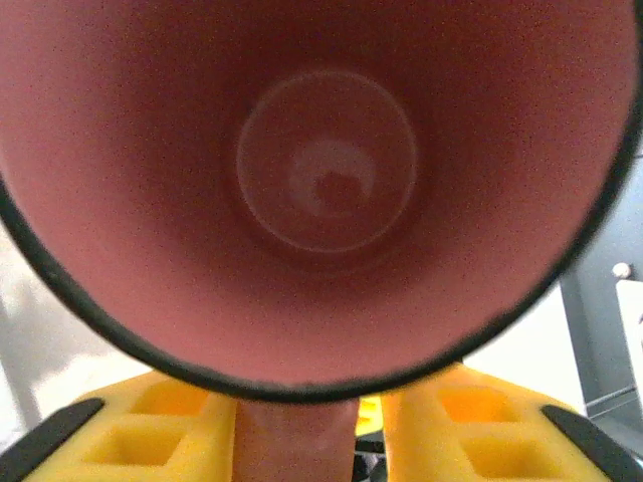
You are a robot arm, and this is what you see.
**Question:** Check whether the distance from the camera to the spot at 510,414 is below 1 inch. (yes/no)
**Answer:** no

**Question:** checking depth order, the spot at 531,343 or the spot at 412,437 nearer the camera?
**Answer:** Pretty sure it's the spot at 412,437.

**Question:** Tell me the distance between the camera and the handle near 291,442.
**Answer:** It's roughly 3.0 inches from the lens.

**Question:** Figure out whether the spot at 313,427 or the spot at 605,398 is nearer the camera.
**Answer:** I'd say the spot at 313,427.

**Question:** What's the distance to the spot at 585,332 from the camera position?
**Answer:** Maybe 119.6 inches.

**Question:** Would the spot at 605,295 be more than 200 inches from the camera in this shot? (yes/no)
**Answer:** no

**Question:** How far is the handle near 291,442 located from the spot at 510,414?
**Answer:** 1.6 inches or so.

